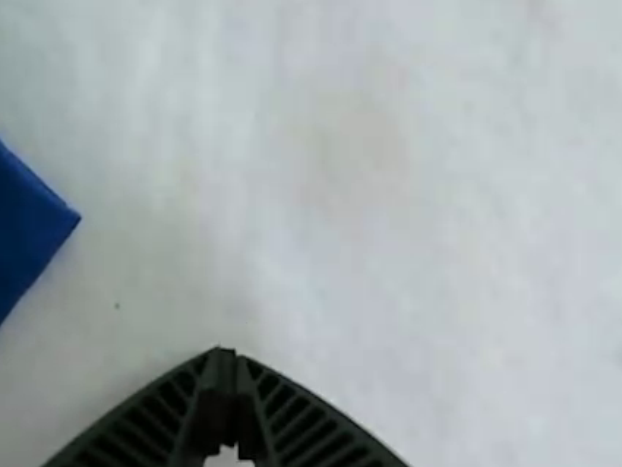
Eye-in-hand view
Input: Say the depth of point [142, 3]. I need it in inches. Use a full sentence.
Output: From the viewpoint of this photo, point [142, 3] is 4.8in away.
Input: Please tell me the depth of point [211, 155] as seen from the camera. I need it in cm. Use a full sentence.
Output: Seen from the camera, point [211, 155] lies at a depth of 12.3cm.
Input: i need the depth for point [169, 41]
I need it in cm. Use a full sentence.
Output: The depth of point [169, 41] is 12.2cm.
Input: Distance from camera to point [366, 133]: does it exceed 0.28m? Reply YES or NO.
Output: NO
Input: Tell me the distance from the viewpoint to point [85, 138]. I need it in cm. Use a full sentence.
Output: Point [85, 138] is at a depth of 12.4cm.
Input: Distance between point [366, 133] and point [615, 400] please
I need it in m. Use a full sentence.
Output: The vector from point [366, 133] to point [615, 400] has a length of 0.066m.
